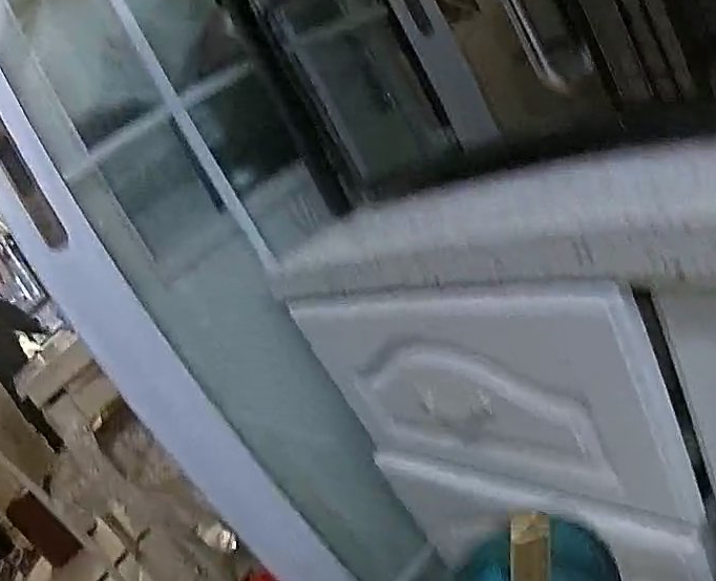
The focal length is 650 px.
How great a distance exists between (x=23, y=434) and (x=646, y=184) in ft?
6.803

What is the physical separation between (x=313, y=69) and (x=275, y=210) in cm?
20.6

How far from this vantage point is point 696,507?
0.421 meters

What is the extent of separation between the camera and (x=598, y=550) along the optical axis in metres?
0.280

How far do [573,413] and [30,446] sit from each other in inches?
77.20

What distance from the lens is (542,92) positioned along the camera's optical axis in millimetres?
462

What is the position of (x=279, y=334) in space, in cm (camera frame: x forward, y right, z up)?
(82.0, -9.9, -5.2)

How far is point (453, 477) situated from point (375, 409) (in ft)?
0.411

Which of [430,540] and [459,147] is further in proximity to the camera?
[430,540]

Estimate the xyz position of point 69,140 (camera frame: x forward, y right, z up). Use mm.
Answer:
(692, -338, 191)

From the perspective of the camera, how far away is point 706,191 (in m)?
0.317

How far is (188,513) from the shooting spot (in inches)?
56.95

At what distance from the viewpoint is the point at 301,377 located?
83.3cm

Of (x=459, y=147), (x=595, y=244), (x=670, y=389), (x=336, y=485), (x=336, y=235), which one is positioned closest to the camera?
(x=595, y=244)

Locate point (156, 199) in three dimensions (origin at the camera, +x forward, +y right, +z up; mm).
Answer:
(751, -242, 118)

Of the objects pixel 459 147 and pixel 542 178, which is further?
pixel 459 147

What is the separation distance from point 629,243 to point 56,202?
0.581m

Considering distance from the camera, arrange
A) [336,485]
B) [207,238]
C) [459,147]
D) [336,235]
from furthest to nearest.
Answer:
1. [336,485]
2. [207,238]
3. [336,235]
4. [459,147]

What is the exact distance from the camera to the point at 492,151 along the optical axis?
544 mm

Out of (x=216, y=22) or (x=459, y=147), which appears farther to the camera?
(x=216, y=22)

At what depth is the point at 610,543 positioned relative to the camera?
487 mm

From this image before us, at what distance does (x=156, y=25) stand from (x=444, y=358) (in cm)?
57.0

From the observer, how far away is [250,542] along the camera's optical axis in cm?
74.7
